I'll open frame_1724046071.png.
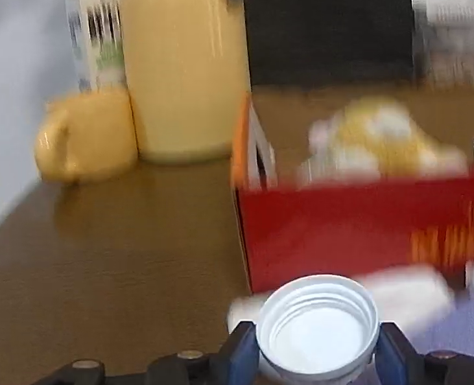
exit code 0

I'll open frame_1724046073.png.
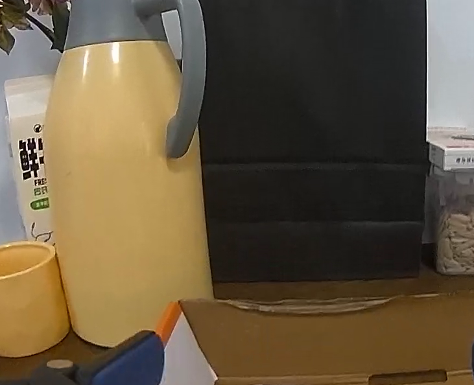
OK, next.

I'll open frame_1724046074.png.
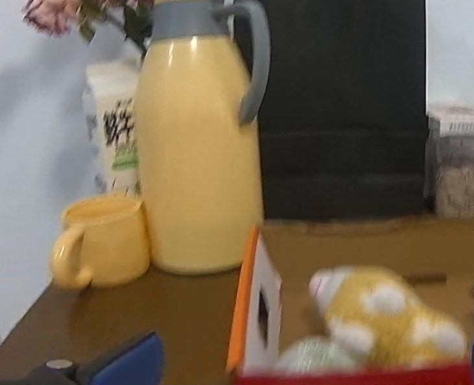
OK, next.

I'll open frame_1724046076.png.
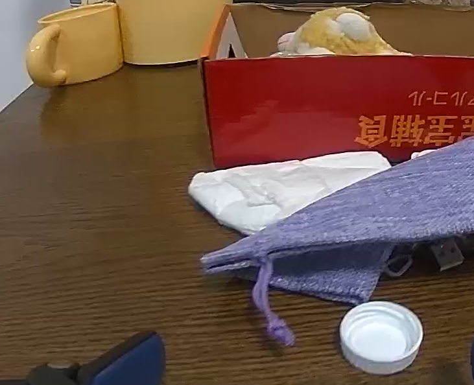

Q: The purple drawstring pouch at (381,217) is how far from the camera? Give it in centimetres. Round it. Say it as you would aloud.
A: eighteen centimetres
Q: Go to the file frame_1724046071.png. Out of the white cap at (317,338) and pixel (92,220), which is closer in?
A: the white cap at (317,338)
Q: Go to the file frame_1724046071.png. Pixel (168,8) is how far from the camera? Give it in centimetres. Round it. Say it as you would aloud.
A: forty-six centimetres
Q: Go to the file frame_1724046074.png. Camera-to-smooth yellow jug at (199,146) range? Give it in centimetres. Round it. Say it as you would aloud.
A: forty-nine centimetres
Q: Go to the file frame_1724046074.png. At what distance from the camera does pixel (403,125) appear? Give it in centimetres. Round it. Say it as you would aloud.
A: sixty centimetres
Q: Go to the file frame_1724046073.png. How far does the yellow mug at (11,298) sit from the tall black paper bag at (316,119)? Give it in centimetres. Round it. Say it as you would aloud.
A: thirty-three centimetres
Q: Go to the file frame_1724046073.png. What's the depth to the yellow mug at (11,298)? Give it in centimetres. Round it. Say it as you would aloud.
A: thirty-seven centimetres
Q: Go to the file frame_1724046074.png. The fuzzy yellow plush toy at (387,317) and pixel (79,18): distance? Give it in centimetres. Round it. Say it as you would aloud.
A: forty-eight centimetres
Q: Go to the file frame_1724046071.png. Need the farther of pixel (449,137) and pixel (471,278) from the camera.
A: pixel (449,137)
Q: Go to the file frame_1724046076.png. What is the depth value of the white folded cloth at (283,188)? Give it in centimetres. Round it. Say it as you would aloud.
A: twenty-five centimetres
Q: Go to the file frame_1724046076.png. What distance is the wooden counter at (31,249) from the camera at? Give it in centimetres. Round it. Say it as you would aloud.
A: twenty-five centimetres
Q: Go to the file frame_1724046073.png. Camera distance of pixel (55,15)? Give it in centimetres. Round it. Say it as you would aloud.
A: forty-eight centimetres
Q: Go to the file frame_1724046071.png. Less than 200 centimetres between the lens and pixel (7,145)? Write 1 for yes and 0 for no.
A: 1
